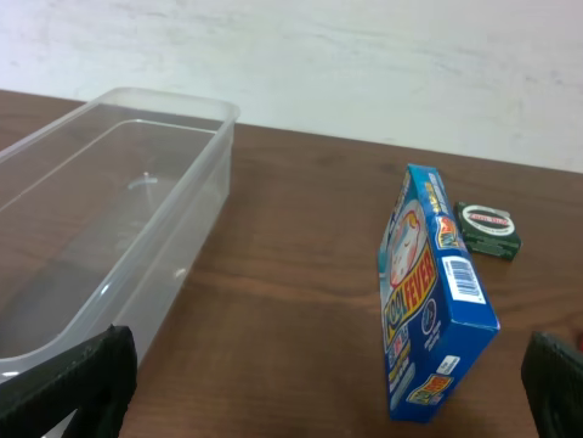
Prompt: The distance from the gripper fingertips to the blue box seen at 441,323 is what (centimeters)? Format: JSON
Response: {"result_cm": 13.3}

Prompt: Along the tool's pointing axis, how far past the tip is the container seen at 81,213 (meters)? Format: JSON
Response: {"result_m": 0.250}

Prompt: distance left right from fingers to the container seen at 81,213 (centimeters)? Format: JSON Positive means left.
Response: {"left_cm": 22.4}

